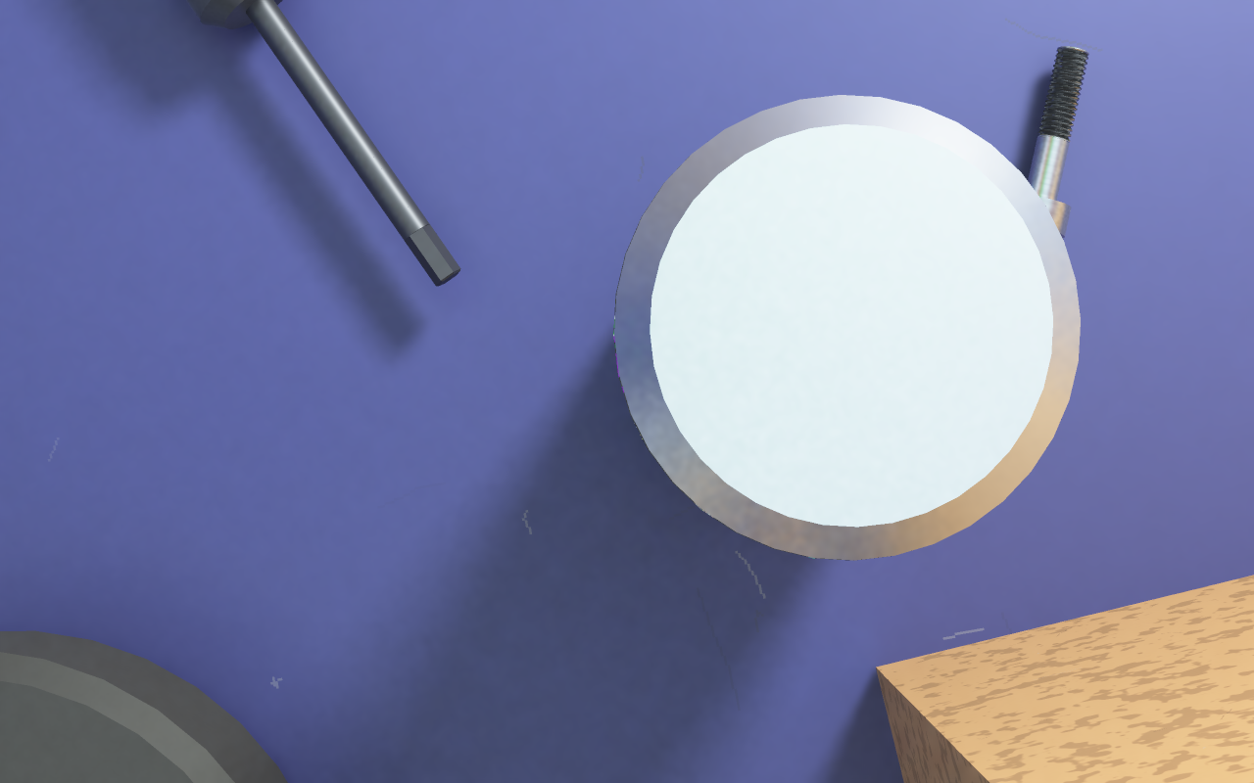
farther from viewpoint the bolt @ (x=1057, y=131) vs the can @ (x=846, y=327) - The bolt
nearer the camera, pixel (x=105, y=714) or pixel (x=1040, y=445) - Pixel (x=1040, y=445)
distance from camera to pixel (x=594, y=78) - 34.0 centimeters
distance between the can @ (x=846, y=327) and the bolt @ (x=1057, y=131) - 14.3 centimeters
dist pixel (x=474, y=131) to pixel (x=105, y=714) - 12.2 centimeters
